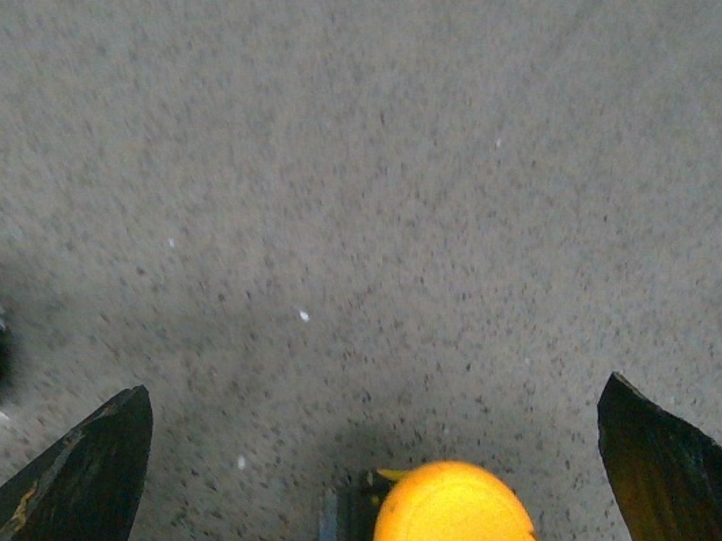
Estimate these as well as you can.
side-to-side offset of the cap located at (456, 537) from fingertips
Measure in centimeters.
right by 1.7
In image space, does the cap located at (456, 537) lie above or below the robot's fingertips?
below
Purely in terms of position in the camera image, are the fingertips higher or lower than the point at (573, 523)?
higher
